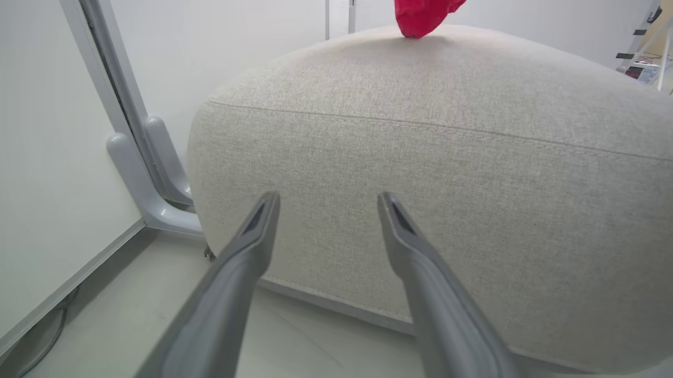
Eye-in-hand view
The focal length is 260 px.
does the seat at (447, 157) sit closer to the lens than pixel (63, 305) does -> Yes
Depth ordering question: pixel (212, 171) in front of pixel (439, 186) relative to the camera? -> No
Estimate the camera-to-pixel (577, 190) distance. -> I'd estimate 17.1cm.
